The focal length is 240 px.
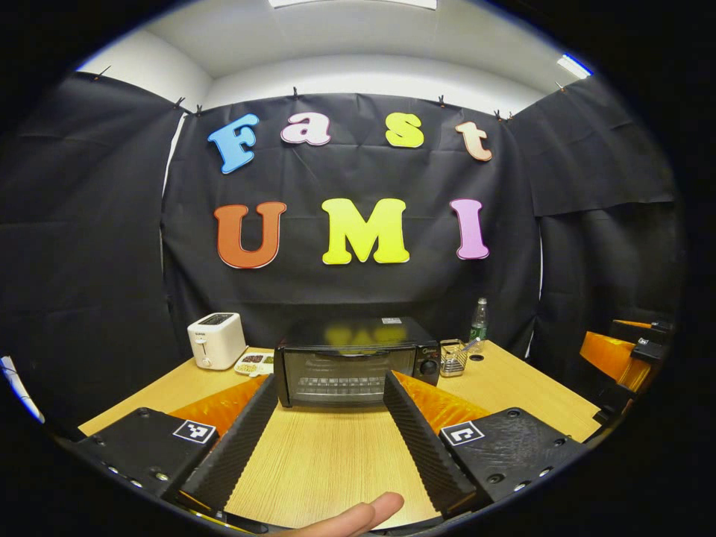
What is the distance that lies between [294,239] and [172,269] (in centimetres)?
54.9

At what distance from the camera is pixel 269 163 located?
2.843 ft

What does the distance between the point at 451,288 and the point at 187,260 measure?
1.069 meters

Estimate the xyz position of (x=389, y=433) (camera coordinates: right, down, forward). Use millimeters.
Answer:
(68, 343, 336)

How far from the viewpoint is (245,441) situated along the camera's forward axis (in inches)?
2.64

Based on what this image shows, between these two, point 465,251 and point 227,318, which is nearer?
point 227,318

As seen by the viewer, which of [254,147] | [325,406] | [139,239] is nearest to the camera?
[325,406]

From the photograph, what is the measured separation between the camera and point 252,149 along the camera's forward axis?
85.9 cm

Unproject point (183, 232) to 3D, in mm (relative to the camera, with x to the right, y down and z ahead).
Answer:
(-707, -175, 771)

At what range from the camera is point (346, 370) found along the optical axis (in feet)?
1.347

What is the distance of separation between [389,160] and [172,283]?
3.603ft

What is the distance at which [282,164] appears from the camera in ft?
2.864

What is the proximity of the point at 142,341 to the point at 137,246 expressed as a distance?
0.425 m

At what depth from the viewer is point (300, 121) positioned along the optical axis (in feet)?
2.946

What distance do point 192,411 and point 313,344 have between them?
350 mm

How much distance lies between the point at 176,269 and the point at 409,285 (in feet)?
3.123

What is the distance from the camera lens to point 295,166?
2.884ft

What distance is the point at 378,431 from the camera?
1.131 feet

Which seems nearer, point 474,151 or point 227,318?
point 227,318

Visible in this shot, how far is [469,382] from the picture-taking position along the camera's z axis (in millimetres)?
493

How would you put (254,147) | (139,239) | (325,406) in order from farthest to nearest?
1. (254,147)
2. (139,239)
3. (325,406)

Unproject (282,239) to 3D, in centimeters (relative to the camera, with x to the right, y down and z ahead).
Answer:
(-28.4, -12.8, 86.1)
